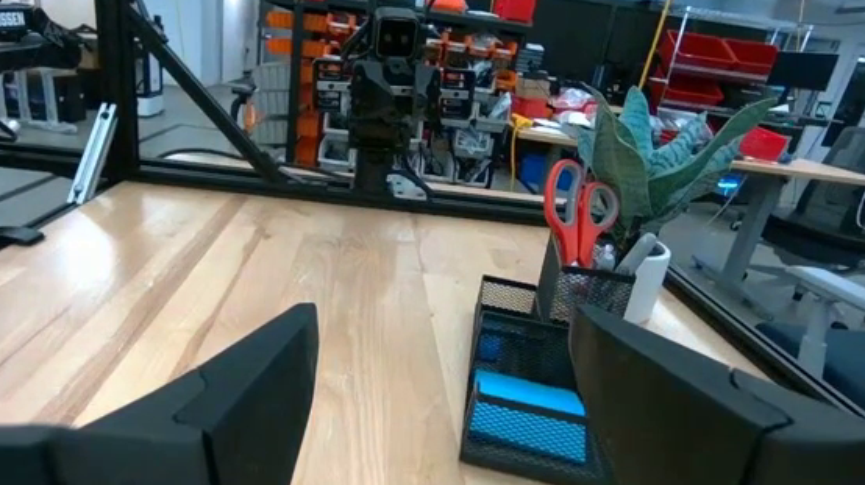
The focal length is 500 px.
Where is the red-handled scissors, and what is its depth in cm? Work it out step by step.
Pixel: (586, 222)
Edges: (545, 200), (605, 232)
Size in pixels = sqrt((605 - 545)^2 + (232 - 200)^2) = 68 px
Real size: about 6.1 cm
Distance = focal length * real size / size in pixels = 500 * 6.1 / 68 = 44.9 cm
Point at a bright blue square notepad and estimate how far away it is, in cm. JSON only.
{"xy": [531, 431], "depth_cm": 32.6}
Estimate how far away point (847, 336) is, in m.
1.394
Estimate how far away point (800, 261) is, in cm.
270.2
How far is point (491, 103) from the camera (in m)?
2.240
